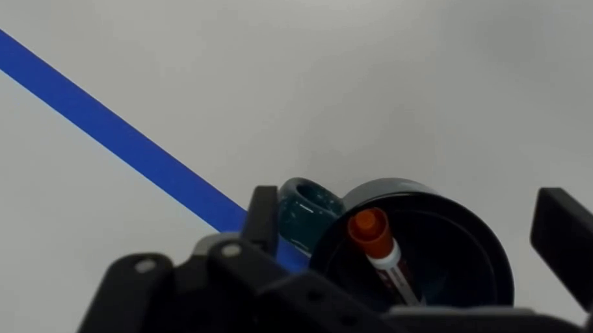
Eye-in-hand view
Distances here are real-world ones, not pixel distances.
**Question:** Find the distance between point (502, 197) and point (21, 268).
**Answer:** roughly 34.8 cm

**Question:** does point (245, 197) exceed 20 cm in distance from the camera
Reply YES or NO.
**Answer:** YES

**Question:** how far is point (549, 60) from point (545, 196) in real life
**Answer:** It comes to 18.9 cm.

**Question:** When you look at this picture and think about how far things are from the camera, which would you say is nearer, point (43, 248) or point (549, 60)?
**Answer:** That would be point (549, 60).

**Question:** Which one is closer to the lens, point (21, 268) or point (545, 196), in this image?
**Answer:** That's point (545, 196).

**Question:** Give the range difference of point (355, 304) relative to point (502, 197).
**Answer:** I'd say -22.4 cm.

